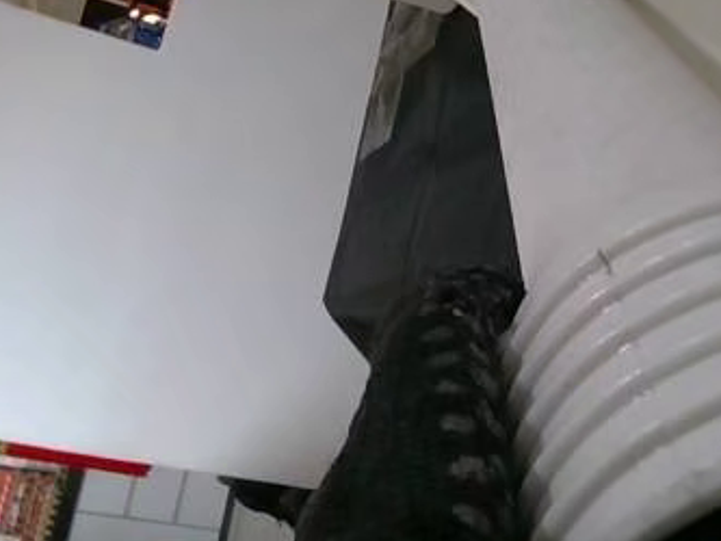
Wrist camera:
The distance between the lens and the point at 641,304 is 6.3 centimetres.
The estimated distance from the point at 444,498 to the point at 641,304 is 2.0 centimetres.
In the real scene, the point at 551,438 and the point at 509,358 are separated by 1.0 centimetres, point to point.
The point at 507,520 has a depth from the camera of 5.9 centimetres.
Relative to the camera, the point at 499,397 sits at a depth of 6.7 centimetres.
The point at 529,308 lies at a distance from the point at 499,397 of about 1.0 centimetres.
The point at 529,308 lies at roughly 7.3 centimetres from the camera.
